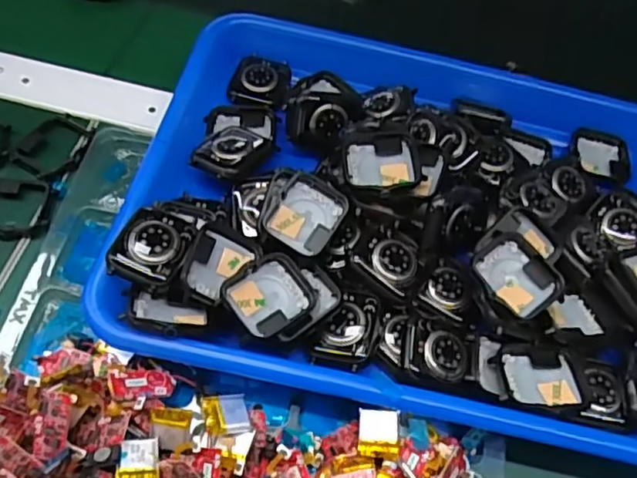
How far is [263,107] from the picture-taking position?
1.273 feet

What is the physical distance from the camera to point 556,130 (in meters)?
0.428

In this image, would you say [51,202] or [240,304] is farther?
[51,202]

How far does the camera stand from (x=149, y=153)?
0.339m

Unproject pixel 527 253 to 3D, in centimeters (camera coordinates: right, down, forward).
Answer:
(11.1, 0.8, 32.1)

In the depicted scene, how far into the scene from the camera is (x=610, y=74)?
200.6cm

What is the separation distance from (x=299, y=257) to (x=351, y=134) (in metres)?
0.078

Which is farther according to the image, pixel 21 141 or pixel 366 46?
pixel 366 46

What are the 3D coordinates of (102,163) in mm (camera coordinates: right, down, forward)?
(-134, -47, 375)

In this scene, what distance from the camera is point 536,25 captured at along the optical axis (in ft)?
6.749

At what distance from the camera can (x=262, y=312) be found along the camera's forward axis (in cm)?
30.0

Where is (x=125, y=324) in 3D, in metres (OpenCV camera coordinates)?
(-0.090, 0.040, 0.282)

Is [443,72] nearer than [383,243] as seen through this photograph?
No

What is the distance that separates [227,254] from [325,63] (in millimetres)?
183

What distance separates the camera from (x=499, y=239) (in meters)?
0.319

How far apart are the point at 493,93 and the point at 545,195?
0.364ft

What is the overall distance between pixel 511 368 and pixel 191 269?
0.555 ft

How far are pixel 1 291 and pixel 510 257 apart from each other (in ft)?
0.905

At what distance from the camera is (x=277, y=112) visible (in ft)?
1.264

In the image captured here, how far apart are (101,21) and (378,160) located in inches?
55.39

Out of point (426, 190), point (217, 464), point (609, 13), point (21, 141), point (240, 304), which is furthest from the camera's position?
point (609, 13)

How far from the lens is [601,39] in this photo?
1984mm

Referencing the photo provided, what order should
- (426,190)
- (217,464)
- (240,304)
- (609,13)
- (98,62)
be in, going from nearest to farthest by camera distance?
1. (217,464)
2. (240,304)
3. (426,190)
4. (98,62)
5. (609,13)
